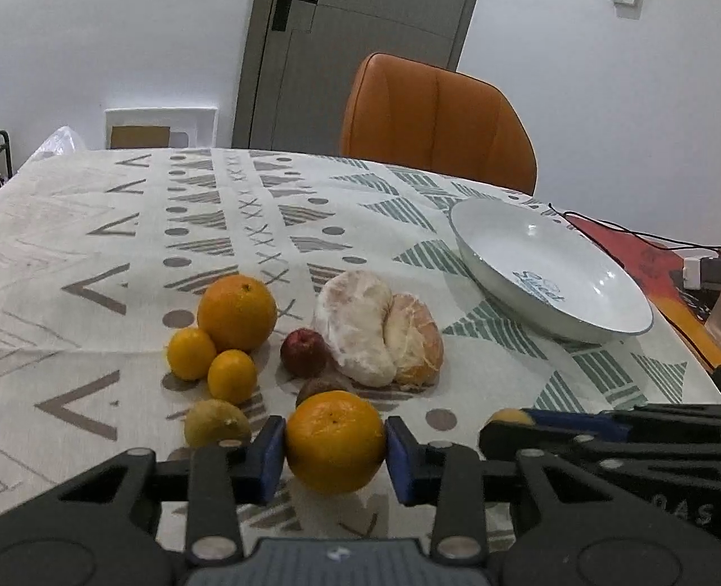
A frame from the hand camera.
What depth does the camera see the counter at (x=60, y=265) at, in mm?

224 millimeters

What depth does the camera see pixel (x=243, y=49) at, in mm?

1357 millimeters

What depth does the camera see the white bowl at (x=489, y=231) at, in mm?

384 millimeters

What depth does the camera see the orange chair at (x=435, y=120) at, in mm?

809 millimeters

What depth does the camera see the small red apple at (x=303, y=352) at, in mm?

201 millimeters

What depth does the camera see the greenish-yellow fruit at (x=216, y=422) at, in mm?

147 millimeters

